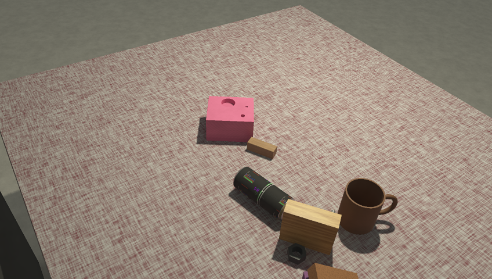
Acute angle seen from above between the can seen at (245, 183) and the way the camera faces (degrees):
50
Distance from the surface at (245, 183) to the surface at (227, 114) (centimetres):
21
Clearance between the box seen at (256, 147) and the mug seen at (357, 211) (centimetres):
20
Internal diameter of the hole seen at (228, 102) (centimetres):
4
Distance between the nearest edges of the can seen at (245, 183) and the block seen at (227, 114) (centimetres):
12
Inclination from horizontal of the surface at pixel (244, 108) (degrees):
1
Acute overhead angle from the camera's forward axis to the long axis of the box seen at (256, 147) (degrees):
66
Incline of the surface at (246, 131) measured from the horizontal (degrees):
90
